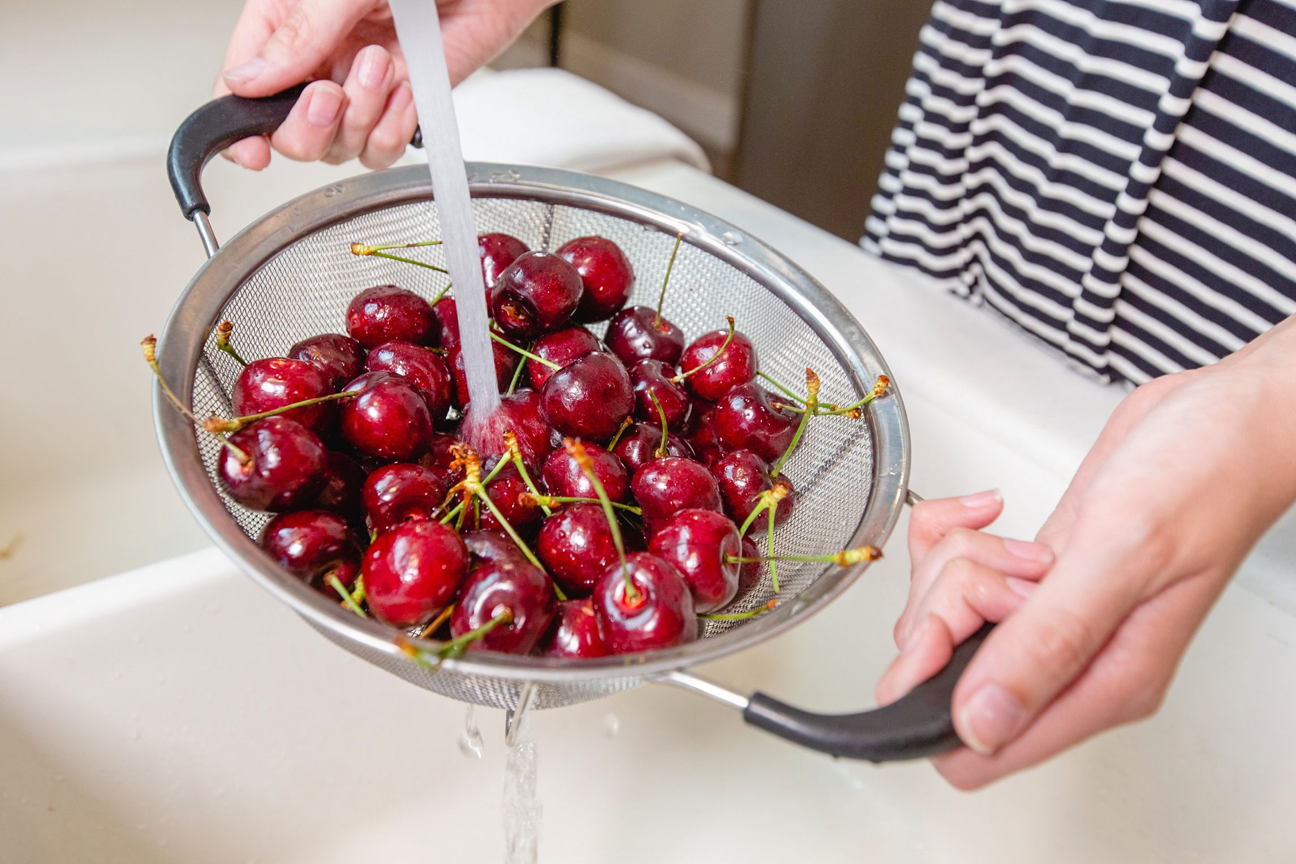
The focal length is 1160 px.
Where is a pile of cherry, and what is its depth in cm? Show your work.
Location: (528, 477)
Endpoints: (175, 404), (875, 549)
Span in the image = √((875 - 175)² + (549 - 404)²) = 715 px
Actual span ≈ 18.3 cm
Distance from the camera = focal length · actual span / span in the image = 1160 · 18.3 / 715 = 29.7 cm
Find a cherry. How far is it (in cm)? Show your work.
Location: (413, 573)
Endpoints: (375, 615), (451, 531)
Span in the image = √((451 - 375)² + (615 - 531)²) = 113 px
Actual span ≈ 2.6 cm
Distance from the camera = focal length · actual span / span in the image = 1160 · 2.6 / 113 = 26.7 cm
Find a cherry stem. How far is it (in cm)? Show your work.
Location: (607, 509)
Endpoints: (571, 438), (638, 601)
Span in the image = √((638 - 571)² + (601 - 438)²) = 176 px
Actual span ≈ 3.9 cm
Distance from the camera = focal length · actual span / span in the image = 1160 · 3.9 / 176 = 25.7 cm
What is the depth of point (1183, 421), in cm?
26.8
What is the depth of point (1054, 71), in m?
0.42
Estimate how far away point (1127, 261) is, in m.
0.41
